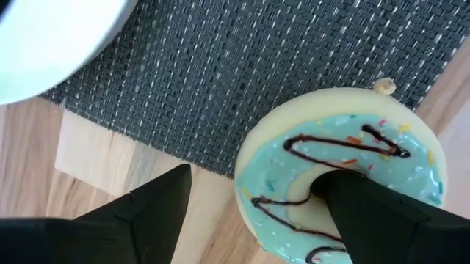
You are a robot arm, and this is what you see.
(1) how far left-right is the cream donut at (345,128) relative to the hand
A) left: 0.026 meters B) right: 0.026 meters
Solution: B
